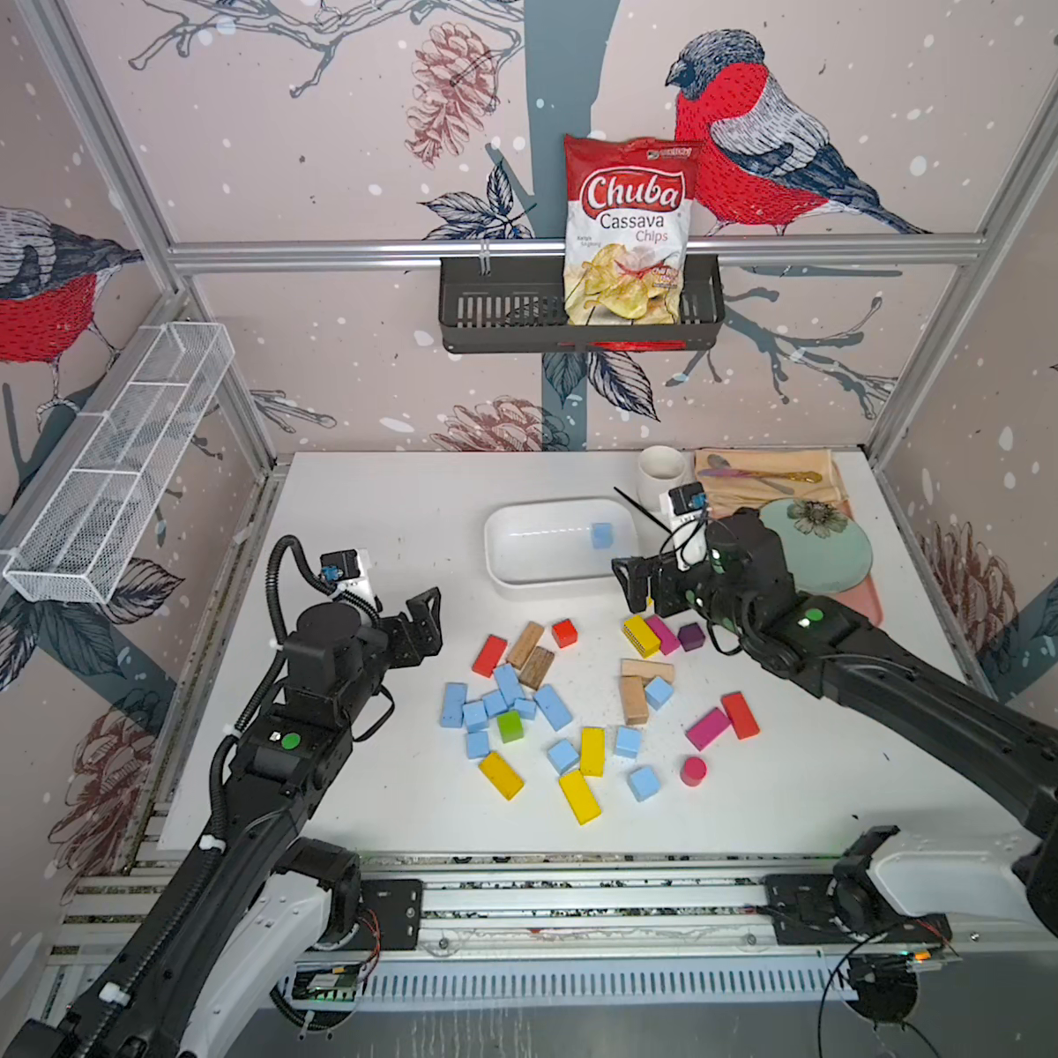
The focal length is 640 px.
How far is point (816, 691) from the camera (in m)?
0.573
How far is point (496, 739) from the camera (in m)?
0.877
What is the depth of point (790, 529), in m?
1.101
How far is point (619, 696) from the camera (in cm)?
91.9
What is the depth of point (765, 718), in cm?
89.3
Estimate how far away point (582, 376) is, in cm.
115.1
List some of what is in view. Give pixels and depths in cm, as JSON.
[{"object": "blue cube near beige", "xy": [657, 693], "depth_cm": 89.7}, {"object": "blue cube", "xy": [562, 754], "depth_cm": 85.2}, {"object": "yellow block", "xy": [595, 742], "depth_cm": 87.1}, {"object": "green cube", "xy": [512, 726], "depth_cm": 87.7}, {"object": "magenta cylinder", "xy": [693, 772], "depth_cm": 83.0}, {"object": "magenta long block", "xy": [704, 733], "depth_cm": 88.1}]
